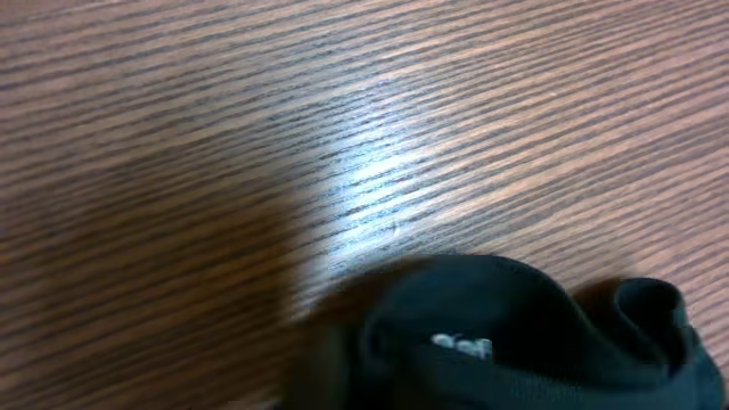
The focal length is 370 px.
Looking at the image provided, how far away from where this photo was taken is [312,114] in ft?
0.342

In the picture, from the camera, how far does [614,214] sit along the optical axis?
0.125m

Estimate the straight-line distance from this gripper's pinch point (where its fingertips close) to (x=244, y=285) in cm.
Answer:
3.5

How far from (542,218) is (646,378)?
0.050m

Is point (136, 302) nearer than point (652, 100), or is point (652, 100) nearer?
point (136, 302)

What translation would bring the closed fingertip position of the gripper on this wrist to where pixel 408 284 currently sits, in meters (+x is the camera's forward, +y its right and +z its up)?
(0.003, 0.012, 0.013)

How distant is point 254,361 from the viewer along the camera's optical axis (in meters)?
0.101

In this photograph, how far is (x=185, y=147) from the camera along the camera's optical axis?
9.7 cm

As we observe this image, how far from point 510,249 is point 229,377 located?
0.298 ft

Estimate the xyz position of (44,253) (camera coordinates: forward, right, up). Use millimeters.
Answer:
(91, -80, -12)

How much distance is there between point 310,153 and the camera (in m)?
0.104

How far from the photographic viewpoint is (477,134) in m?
0.115

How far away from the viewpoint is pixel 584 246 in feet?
0.404

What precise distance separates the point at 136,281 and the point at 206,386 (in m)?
0.034

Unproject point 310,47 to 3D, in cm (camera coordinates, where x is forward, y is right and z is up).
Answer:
(10.4, -1.6, 4.5)

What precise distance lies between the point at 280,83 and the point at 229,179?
0.030 metres

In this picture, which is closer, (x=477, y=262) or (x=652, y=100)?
(x=477, y=262)

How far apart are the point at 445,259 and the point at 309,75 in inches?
2.63

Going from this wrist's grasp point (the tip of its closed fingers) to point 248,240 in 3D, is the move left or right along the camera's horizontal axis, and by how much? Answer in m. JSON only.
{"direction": "left", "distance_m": 0.031}

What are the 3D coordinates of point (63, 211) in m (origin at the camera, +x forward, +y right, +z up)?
(0.092, -0.076, -0.001)

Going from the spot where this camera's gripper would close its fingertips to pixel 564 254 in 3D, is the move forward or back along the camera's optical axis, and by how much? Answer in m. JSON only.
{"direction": "forward", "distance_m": 0.026}

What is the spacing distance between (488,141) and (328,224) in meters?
0.056

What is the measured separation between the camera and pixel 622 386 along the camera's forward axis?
0.290 feet

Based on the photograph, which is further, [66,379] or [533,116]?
[533,116]

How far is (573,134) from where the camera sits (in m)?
0.122
